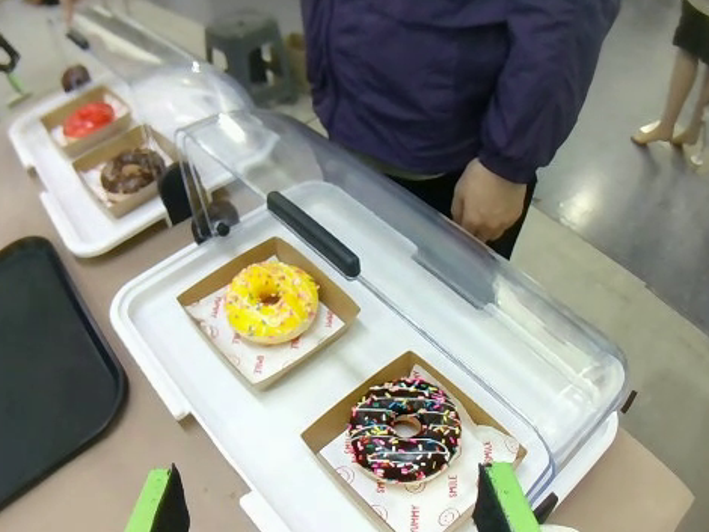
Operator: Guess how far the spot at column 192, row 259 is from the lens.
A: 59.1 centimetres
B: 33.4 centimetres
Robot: A
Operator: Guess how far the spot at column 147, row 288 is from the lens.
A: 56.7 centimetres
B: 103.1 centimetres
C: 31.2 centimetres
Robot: A
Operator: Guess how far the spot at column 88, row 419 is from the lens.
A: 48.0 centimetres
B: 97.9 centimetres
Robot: A
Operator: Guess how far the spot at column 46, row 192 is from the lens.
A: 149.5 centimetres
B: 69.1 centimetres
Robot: B
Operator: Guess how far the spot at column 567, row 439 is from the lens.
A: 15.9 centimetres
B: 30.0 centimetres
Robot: B
